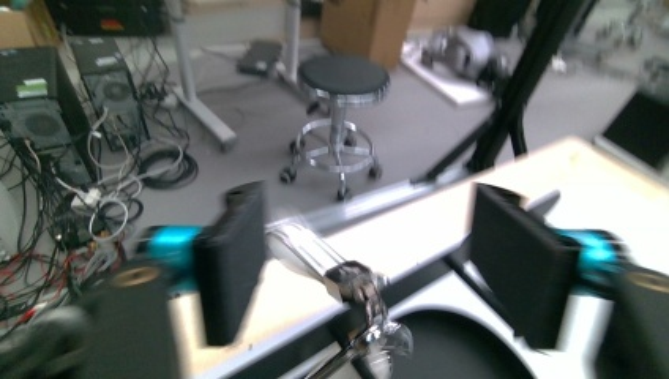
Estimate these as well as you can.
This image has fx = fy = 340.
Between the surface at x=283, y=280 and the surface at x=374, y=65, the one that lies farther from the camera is the surface at x=374, y=65.
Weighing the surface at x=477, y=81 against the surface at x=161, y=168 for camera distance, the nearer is the surface at x=161, y=168.
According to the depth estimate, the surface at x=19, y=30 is 1.55 meters from the camera.
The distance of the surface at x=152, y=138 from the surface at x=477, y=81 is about 1.97 meters.
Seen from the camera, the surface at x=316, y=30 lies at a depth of 2.54 meters.
